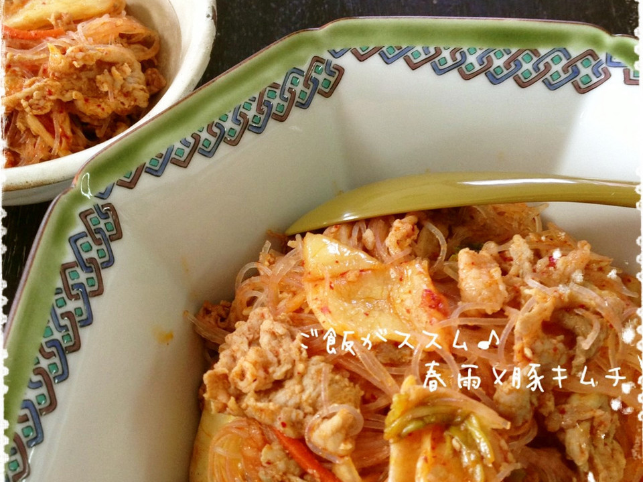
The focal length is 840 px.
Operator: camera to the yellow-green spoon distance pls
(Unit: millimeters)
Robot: Roughly 249 mm.
